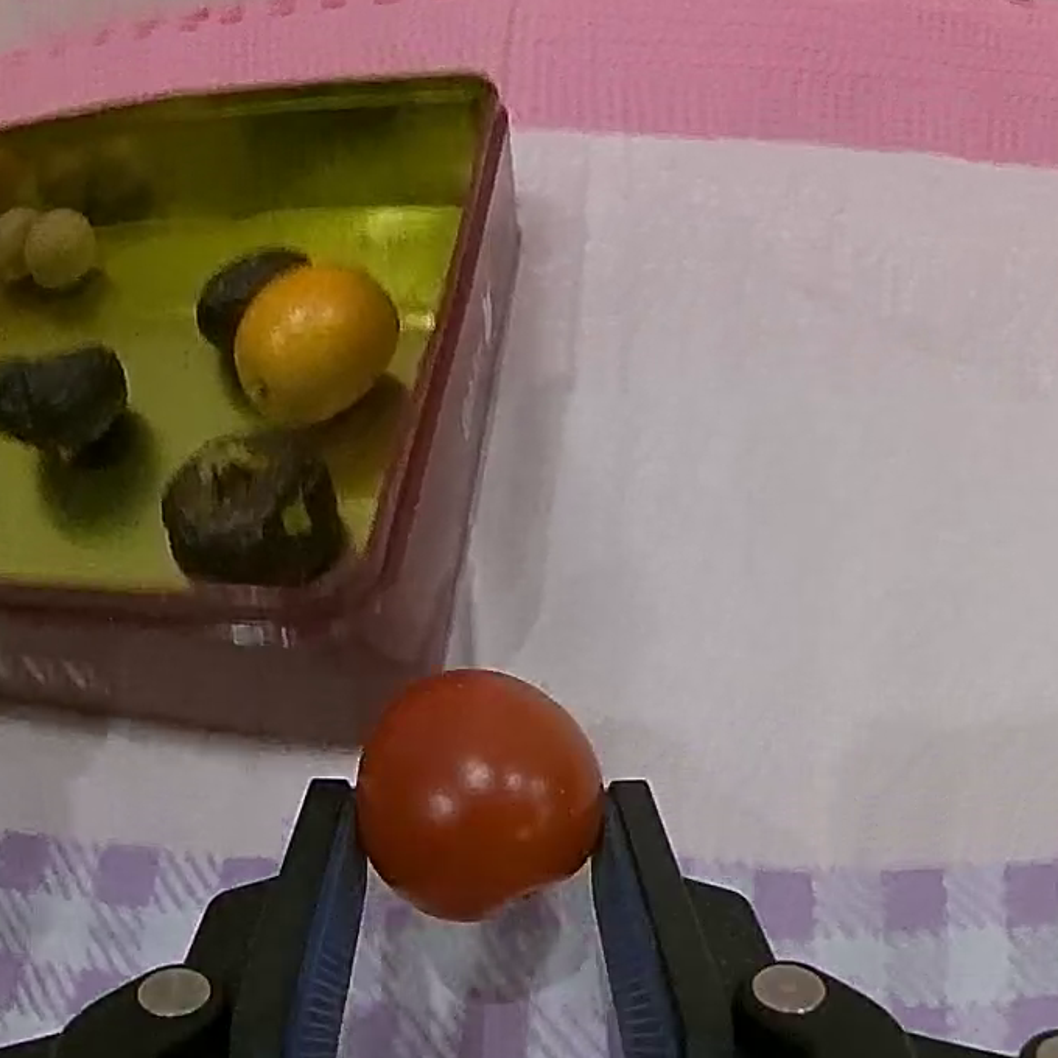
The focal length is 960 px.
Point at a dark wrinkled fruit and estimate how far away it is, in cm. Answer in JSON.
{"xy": [251, 507], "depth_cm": 19.4}
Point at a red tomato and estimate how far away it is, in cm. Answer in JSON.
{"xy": [476, 774], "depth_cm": 10.9}
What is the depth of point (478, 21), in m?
0.367
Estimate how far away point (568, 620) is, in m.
0.197
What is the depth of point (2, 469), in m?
0.243
